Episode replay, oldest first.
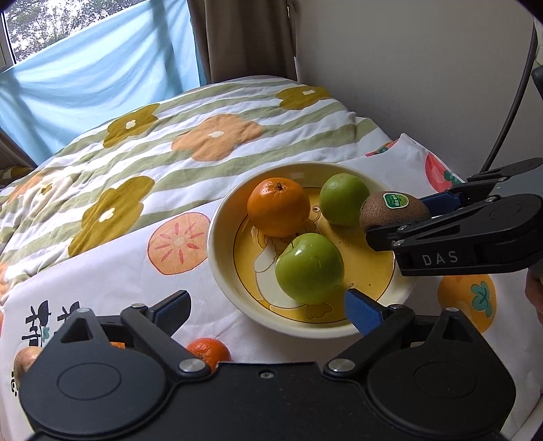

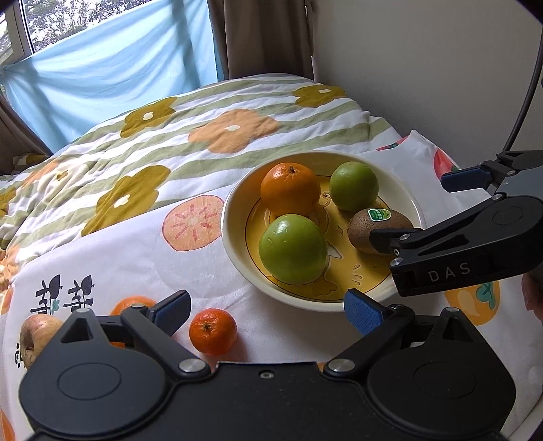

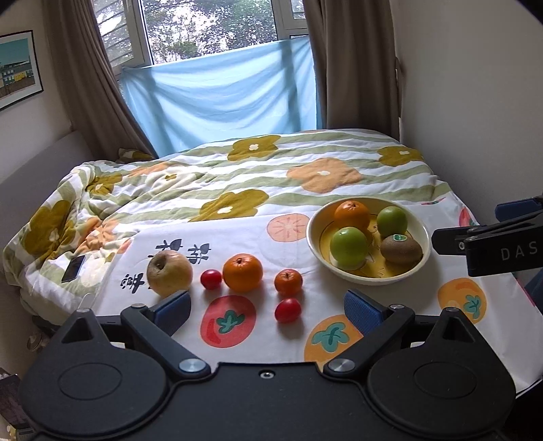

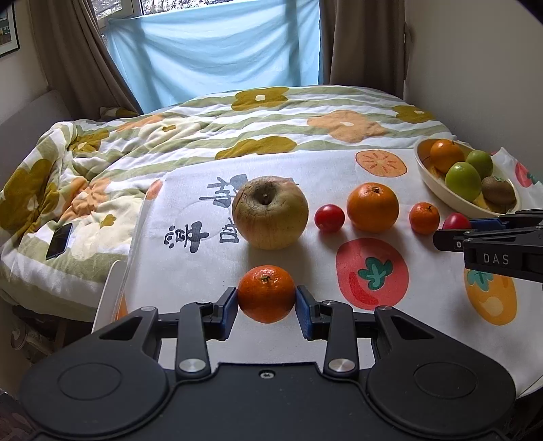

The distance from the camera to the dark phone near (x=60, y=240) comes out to 56.9 cm.
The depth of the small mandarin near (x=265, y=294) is 13.4 cm.
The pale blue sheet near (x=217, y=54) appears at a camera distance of 122.4 cm.
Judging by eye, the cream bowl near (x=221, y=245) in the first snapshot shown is 23.3 cm from the camera.
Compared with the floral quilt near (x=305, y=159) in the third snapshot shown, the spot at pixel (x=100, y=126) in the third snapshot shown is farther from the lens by 33.1 cm.
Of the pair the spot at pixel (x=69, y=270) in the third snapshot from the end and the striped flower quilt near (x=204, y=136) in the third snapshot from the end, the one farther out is the striped flower quilt near (x=204, y=136) in the third snapshot from the end.
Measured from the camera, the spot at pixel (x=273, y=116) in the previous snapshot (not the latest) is 156.0 cm away.
